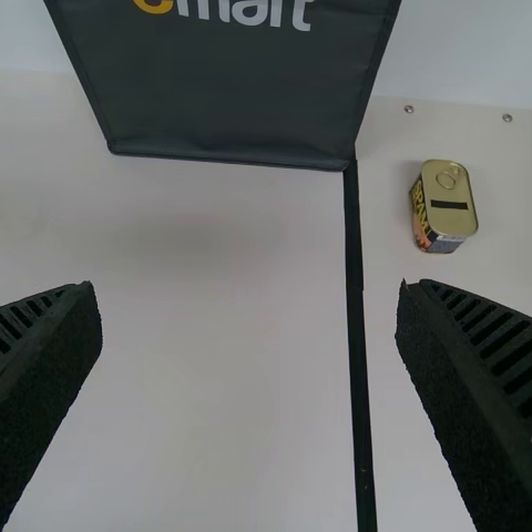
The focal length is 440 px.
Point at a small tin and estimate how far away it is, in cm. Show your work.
Pixel: (446, 221)
Endpoints: (440, 161), (447, 253)
Span in pixels = √((447 - 440)² + (253 - 161)²) = 92 px
True span ≈ 10.6 cm
Depth = focal length × true span / span in pixels = 440 × 10.6 / 92 = 50.7 cm
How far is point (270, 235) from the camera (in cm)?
49.3
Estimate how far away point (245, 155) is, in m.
0.521
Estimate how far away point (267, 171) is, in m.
0.531
